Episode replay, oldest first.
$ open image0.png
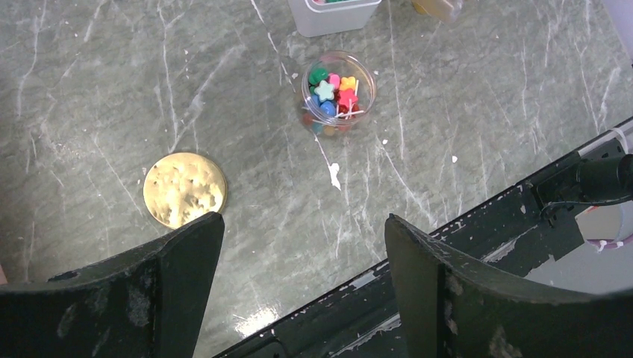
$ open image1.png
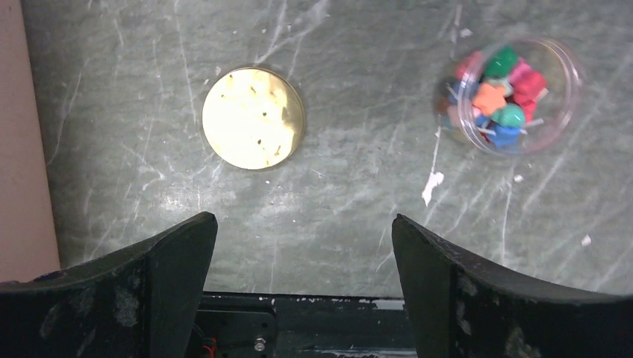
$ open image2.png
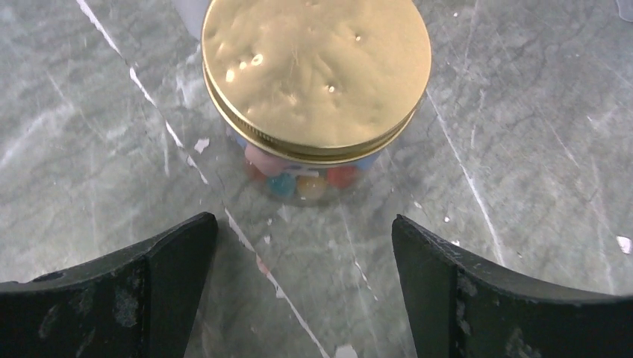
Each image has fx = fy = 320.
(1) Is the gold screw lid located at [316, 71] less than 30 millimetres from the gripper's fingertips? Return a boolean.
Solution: False
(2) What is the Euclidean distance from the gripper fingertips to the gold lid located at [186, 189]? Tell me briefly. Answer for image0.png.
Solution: About 231 millimetres straight-line.
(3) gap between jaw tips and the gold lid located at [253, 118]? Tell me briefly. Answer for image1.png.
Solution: 140 millimetres in a straight line.
